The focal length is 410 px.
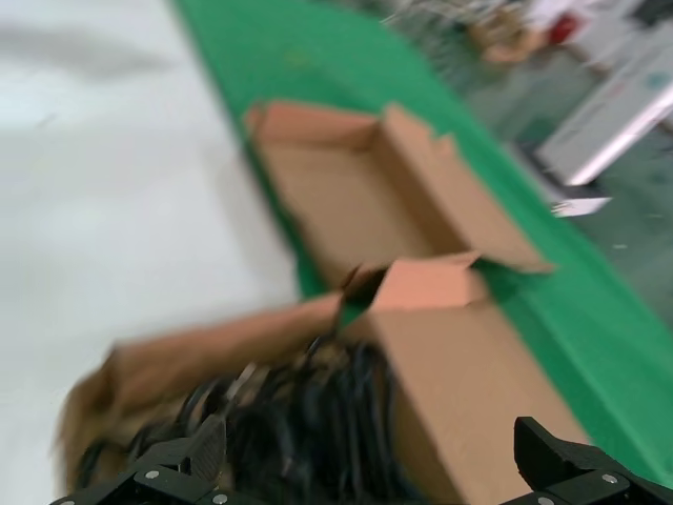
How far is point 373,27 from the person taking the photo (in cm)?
98.6

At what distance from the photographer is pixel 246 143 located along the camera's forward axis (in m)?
0.503

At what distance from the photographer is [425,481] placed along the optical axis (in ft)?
0.992

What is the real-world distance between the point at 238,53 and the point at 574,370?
0.632 meters

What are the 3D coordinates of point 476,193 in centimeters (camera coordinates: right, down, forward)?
(22.6, -10.2, 67.4)

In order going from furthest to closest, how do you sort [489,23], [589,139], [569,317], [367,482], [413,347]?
[489,23] → [589,139] → [569,317] → [413,347] → [367,482]

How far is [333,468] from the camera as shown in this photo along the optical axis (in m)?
0.272

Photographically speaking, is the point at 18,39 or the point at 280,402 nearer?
the point at 280,402

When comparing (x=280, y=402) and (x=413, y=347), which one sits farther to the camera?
(x=413, y=347)

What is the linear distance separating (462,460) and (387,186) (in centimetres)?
36.0

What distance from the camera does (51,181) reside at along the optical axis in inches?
14.07

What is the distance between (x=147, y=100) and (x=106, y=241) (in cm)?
21.8

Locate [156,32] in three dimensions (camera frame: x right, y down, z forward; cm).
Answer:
(-25.9, -31.6, 57.8)

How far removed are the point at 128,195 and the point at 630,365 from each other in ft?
2.084

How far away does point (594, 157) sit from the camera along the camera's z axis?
2.189 metres

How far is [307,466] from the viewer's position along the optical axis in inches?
10.57

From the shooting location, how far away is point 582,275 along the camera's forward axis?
25.32 inches
